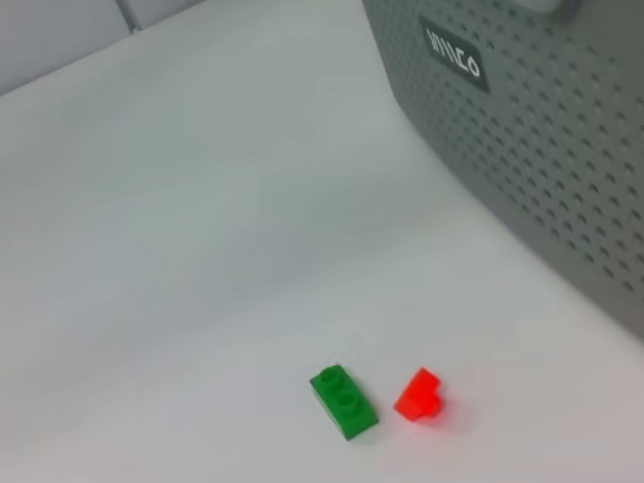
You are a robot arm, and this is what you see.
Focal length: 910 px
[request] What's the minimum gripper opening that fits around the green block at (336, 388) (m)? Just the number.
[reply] 0.016
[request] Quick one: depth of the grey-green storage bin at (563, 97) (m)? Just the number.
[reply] 0.311
